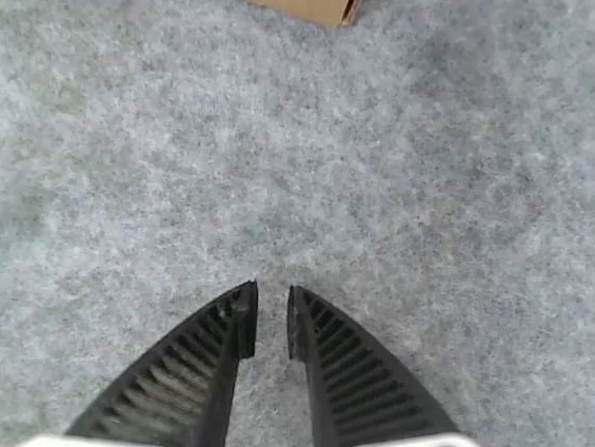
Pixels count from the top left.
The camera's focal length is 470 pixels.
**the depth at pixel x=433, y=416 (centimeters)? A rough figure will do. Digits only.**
9

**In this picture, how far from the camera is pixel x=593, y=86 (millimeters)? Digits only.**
151

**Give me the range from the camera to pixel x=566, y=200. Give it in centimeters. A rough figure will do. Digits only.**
15

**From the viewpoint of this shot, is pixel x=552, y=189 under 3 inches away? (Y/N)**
N

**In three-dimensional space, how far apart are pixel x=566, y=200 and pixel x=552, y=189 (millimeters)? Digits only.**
6

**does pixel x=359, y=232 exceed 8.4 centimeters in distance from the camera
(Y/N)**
Y

